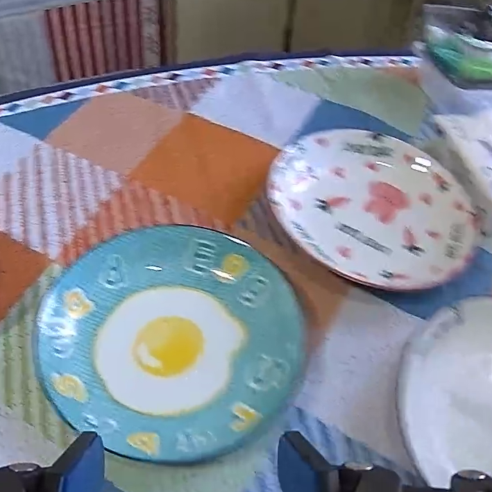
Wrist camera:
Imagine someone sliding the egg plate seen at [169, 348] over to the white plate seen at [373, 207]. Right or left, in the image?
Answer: right
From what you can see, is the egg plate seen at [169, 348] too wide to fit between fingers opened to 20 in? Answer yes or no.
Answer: no
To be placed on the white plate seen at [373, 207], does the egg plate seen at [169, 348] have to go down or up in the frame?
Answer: up
